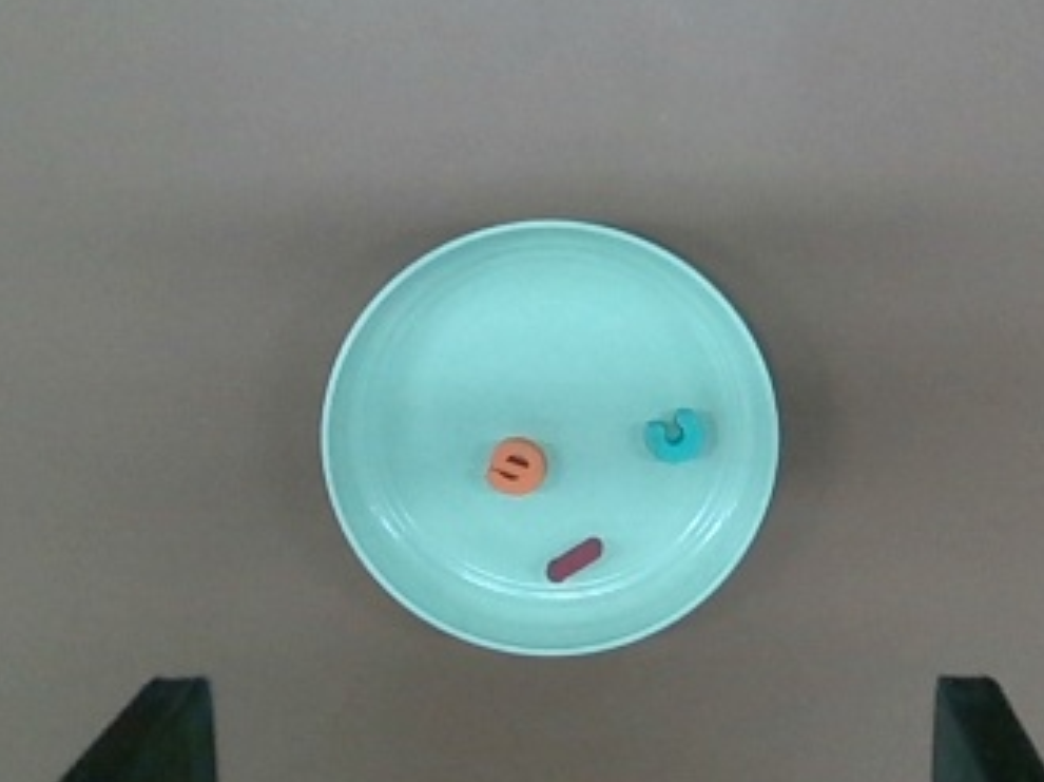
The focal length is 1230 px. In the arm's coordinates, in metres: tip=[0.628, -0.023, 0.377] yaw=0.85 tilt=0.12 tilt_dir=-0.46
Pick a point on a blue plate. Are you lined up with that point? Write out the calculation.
Blue plate: at (564, 337)
Spot straight below the gripper: (604, 209)
Error right in the image: about -0.019 m
Error up in the image: about -0.055 m
Image right, in the arm's axes = (cos(yaw), sin(yaw)) = (cos(0.85), sin(0.85)) = (0.660, 0.751)
Image up, in the arm's axes = (-sin(yaw), cos(yaw)) = (-0.751, 0.660)
Move = error right * image right + error up * image up = -0.019 * (0.660, 0.751) + (-0.055) * (-0.751, 0.660) = (0.029, -0.051) m
Target = tip + move = (0.628, -0.023) + (0.029, -0.051) = (0.657, -0.074) m
Length of the move = sqrt(0.029^2 + (-0.051)^2) = 0.059 m
Lined up (within 0.02 m)? 0.059 >= 0.02, so no
